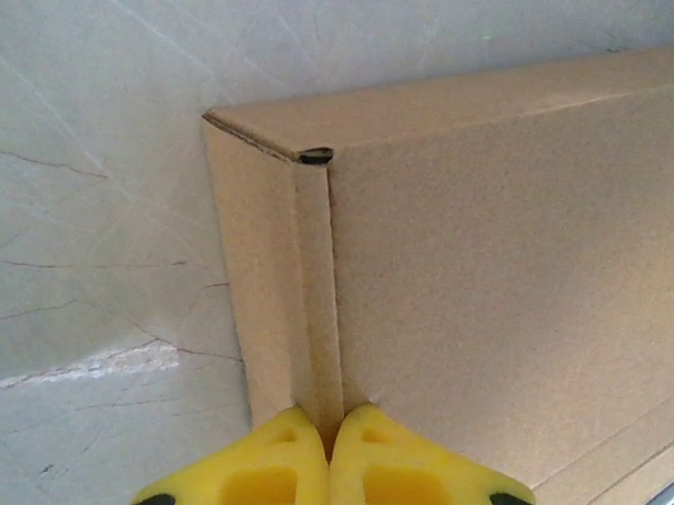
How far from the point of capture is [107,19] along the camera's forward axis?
0.257ft

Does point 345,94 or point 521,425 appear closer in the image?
point 345,94

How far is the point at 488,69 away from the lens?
13.6 cm

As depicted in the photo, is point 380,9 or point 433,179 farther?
point 380,9

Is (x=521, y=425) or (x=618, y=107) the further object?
(x=521, y=425)

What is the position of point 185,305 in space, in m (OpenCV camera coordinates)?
(-0.032, 0.011, 0.105)

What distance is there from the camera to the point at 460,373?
112 millimetres

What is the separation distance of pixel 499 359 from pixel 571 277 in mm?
27

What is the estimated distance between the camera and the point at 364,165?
7.4 cm

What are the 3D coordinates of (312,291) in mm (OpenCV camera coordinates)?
(-4, 6, 79)

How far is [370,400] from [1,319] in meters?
0.067

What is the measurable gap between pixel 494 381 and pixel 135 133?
0.098 metres

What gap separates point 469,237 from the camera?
0.094 metres

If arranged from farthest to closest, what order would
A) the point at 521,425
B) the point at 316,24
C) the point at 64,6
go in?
1. the point at 521,425
2. the point at 316,24
3. the point at 64,6

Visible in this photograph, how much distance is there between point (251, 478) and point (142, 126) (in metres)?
0.061

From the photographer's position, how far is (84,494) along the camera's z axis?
4.16 inches

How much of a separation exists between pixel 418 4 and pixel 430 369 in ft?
0.269

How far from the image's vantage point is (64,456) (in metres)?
0.100

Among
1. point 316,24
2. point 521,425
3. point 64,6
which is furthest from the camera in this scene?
point 521,425

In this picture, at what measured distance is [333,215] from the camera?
75 mm

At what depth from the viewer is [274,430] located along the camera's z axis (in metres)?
0.081

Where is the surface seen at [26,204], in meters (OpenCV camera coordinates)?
(-0.051, -0.008, 0.080)

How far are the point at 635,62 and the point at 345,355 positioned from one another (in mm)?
118
